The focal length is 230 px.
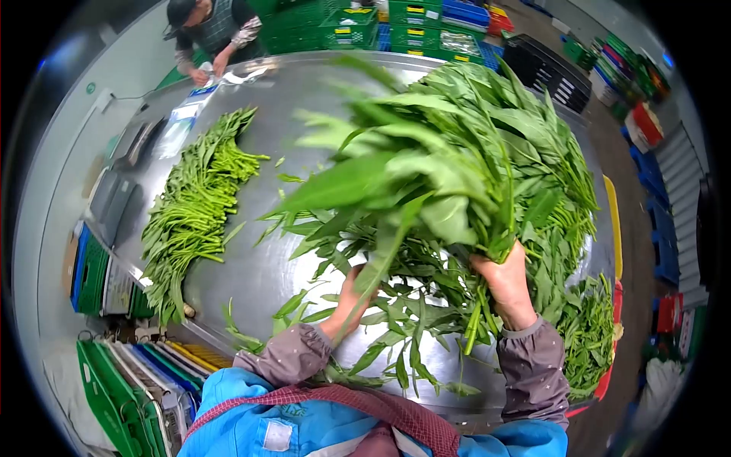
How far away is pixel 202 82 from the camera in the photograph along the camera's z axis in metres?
0.783

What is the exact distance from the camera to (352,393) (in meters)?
0.271

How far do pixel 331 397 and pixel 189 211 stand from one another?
56.0cm

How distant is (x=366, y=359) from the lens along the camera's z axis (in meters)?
0.443

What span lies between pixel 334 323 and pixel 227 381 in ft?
0.635

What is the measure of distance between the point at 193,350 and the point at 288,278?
3.661ft

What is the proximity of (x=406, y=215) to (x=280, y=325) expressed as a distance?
1.468 ft

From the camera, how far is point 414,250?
19.54 inches

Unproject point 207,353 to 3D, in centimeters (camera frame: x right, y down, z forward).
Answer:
(-90.6, 72.0, 104.9)

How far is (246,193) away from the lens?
60.9 cm

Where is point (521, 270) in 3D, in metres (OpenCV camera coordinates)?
(0.199, 0.044, 0.232)

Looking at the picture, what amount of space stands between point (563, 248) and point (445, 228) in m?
0.423

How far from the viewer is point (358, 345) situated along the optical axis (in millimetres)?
460

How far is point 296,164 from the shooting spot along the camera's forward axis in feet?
2.047

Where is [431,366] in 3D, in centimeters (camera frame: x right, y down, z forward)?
(15.7, 28.4, 42.7)

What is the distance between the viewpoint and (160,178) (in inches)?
28.02

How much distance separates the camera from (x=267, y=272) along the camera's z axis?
529mm

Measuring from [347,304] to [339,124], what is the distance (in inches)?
10.80
